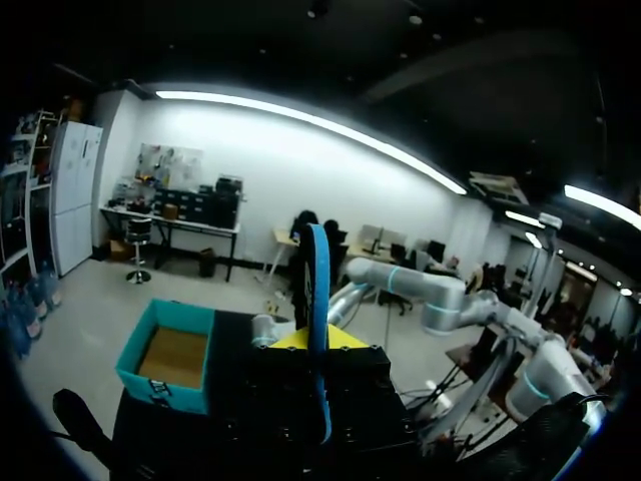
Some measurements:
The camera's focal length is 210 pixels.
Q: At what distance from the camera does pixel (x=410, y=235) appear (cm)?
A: 414.8
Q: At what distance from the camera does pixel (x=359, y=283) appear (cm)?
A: 85.1
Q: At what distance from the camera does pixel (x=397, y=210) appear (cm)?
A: 389.5
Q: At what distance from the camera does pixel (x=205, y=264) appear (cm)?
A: 256.3
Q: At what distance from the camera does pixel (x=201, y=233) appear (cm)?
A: 294.8
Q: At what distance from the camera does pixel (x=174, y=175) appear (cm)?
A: 221.6
